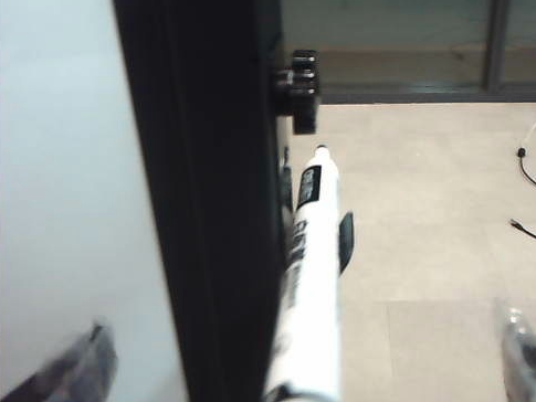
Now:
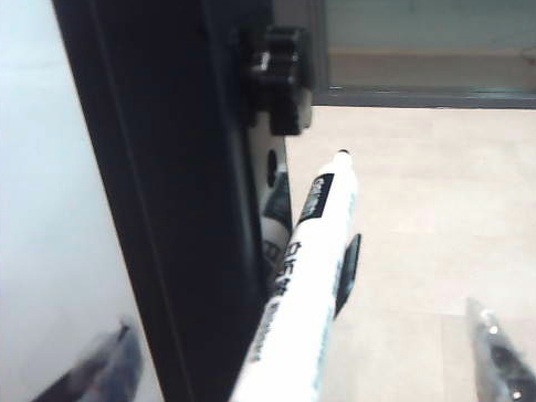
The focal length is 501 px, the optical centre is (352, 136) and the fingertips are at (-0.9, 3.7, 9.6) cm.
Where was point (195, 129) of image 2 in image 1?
[241, 131]
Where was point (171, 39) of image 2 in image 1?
[229, 63]
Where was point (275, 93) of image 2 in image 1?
[301, 102]
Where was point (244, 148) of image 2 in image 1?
[274, 145]
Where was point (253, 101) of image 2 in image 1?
[279, 108]
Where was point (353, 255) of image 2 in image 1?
[348, 229]
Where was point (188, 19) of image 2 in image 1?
[243, 49]
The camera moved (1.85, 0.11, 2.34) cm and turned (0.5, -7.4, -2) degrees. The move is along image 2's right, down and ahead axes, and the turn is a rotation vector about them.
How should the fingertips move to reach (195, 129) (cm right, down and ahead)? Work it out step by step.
Same point in image 1: (241, 131)
Lens distortion: small
Corrected for the turn = (241, 131) rotated by (-0.5, 7.4, 2) degrees = (308, 133)
Parallax in x = 308 − 195 = 113 px
Pixels from centre = 308 − 352 = -44 px
Depth = (focal length × move right − pixels from centre × move ahead) / parallax = (501 × 1.85 − (-44) × 2.34) / 113 = (926.85 − (-102.96)) / 113 = 1029.81 / 113 = 9.1 cm
Right of the camera = (x − centre x) × depth / focal length = (195 − 352) × 9.1 / 501 = -2.9 cm
Down from the camera = (y − centre y) × depth / focal length = (129 − 136) × 9.1 / 501 = -0.1 cm
From the fingertips = (right, down, depth) − fingertips = (-2.9, -0.1, 9.1) − (-0.9, 3.7, 9.6) = (-2.0, -3.8, -0.5) cm
Would the fingertips close on that exact spot? no
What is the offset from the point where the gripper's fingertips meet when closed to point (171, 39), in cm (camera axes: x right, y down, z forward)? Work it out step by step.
Same point in image 1: (229, 63)
Lens distortion: small
Corrected for the turn = (229, 63) rotated by (-0.5, 7.4, 2) degrees = (298, 66)
Parallax in x = 298 − 171 = 127 px
Pixels from centre = 298 − 352 = -54 px
Depth = (focal length × move right − pixels from centre × move ahead) / parallax = (501 × 1.85 − (-54) × 2.34) / 127 = (926.85 − (-126.36)) / 127 = 1053.21 / 127 = 8.3 cm
Right of the camera = (x − centre x) × depth / focal length = (171 − 352) × 8.3 / 501 = -3.0 cm
Down from the camera = (y − centre y) × depth / focal length = (39 − 136) × 8.3 / 501 = -1.6 cm
From the fingertips = (right, down, depth) − fingertips = (-3.0, -1.6, 8.3) − (-0.9, 3.7, 9.6) = (-2.1, -5.3, -1.3) cm
Would the fingertips close on that exact spot? no
